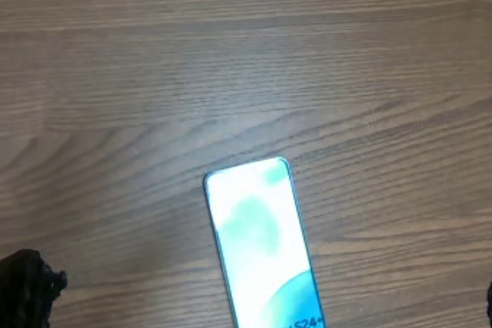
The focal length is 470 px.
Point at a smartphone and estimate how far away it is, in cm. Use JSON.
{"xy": [268, 271], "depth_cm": 39.9}
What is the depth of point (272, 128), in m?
0.430
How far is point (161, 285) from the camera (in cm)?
38.3
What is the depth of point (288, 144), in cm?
43.1
